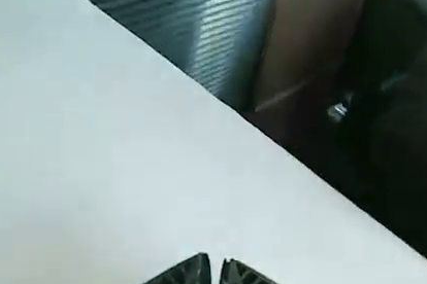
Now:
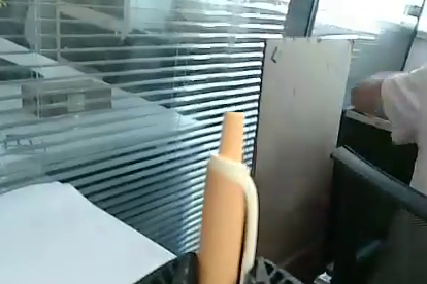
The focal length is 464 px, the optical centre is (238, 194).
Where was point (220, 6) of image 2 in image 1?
out of view
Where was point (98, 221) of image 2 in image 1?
[94, 24]
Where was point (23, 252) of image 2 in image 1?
[12, 52]
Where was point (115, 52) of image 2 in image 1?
out of view
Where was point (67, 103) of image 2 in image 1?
out of view
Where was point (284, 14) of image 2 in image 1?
out of view
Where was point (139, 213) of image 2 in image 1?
[144, 18]
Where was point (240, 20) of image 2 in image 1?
out of view
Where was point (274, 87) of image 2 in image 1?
out of view
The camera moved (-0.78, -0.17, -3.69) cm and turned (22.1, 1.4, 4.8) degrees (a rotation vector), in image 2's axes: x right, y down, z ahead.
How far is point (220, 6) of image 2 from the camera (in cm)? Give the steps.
Same point in image 1: out of view, so can't triangulate
Depth by eye ≈ 96.2 cm
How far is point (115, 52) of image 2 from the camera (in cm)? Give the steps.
Same point in image 1: out of view, so can't triangulate
Depth by eye ≈ 82.2 cm
